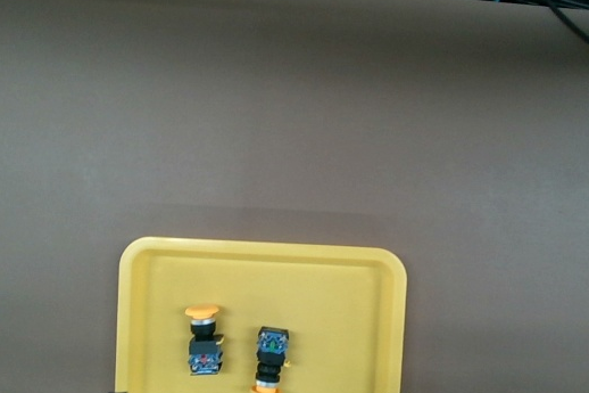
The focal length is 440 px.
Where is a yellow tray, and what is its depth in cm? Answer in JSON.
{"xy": [338, 296], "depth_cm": 53.2}
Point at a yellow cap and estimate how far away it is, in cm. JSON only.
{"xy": [201, 312], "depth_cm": 50.5}
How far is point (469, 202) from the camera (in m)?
0.527
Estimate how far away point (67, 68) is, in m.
0.533
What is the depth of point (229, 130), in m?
0.531
